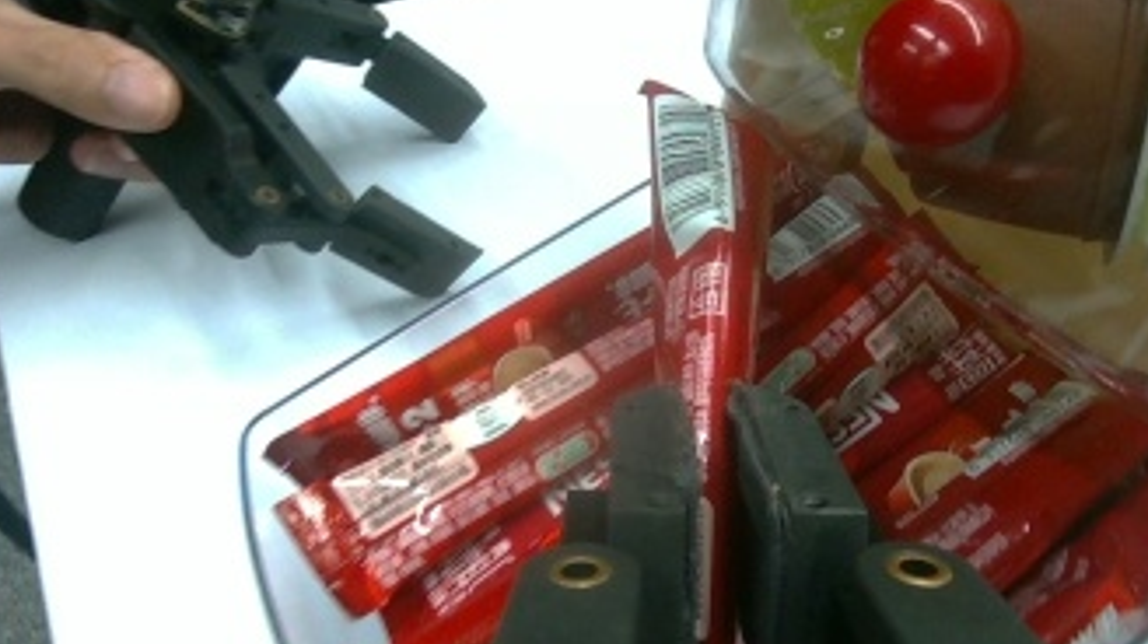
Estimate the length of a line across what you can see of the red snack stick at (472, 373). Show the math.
Real size ≈ 1.3 cm
Opposite edges: (454, 340), (487, 398)
Apparent size = √((487 − 454)² + (398 − 340)²) = 67 px
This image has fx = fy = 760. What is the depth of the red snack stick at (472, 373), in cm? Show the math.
Distance from the camera = focal length × real size ÷ apparent size = 760 × 1.3 ÷ 67 = 14.7 cm
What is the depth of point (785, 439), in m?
0.087
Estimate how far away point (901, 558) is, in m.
0.071
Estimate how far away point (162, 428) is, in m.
0.215
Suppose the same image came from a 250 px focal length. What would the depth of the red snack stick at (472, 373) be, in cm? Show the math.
Distance from the camera = focal length × real size ÷ apparent size = 250 × 1.3 ÷ 67 = 4.9 cm
